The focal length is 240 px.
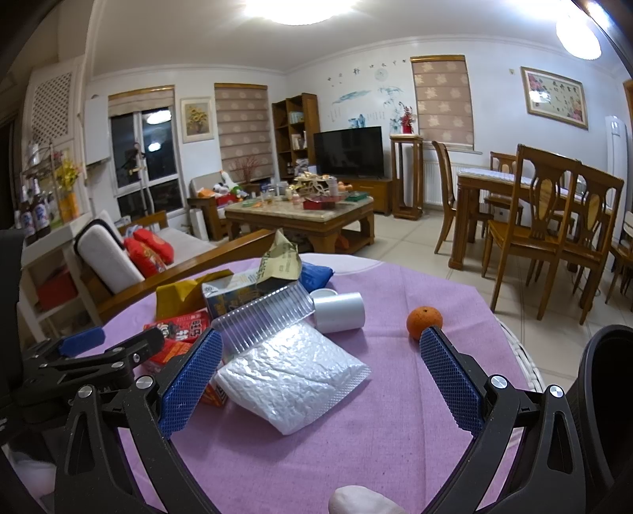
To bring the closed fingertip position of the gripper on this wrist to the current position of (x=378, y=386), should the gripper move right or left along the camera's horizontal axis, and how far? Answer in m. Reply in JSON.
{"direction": "right", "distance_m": 0.053}

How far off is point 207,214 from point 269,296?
3109mm

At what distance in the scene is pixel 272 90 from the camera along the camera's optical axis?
380.1 cm

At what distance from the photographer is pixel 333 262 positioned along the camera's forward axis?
0.419 m

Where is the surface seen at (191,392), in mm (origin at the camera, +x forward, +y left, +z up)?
(75, 48, -49)

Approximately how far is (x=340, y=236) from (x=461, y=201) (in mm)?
1070

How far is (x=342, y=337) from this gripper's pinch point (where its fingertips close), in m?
0.144

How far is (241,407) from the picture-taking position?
179 mm

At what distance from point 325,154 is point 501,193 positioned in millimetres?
2993

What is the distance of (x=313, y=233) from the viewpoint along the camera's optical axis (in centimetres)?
182.6

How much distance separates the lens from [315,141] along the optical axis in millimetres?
3751

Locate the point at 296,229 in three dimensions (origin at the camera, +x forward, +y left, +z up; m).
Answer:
(1.914, 0.176, 0.281)

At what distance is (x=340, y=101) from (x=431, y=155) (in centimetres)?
180.5

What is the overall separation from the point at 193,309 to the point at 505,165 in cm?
339.5

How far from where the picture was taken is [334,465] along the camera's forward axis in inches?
5.23

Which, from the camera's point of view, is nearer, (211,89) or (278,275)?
(278,275)

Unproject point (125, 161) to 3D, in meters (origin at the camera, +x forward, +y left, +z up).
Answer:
(2.384, 2.690, 1.443)

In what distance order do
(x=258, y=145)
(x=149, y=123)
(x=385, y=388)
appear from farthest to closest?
(x=258, y=145) → (x=149, y=123) → (x=385, y=388)

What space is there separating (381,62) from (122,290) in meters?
4.181

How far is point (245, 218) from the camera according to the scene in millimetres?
2322

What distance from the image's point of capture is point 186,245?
180.2cm

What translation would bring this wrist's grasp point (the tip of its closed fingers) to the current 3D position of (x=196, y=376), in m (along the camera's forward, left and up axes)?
(-0.048, 0.049, -0.008)

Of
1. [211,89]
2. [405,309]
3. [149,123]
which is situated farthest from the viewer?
[211,89]

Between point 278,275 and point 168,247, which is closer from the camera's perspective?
point 278,275

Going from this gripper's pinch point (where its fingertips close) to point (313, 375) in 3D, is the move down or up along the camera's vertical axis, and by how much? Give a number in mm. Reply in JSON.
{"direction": "down", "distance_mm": 47}

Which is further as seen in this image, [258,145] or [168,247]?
[258,145]

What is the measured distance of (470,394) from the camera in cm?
6.2
